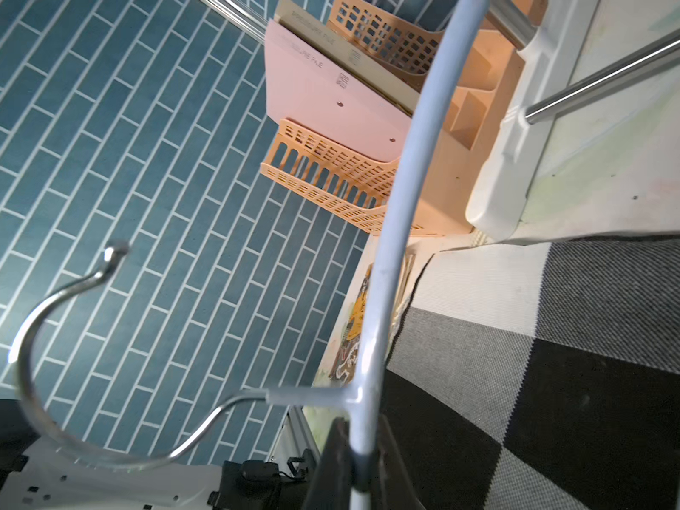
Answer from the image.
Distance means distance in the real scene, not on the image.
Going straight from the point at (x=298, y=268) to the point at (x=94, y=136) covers 496 millimeters.
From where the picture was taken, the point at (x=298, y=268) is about 728 millimeters away.
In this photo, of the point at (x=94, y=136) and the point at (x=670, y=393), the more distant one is the point at (x=94, y=136).
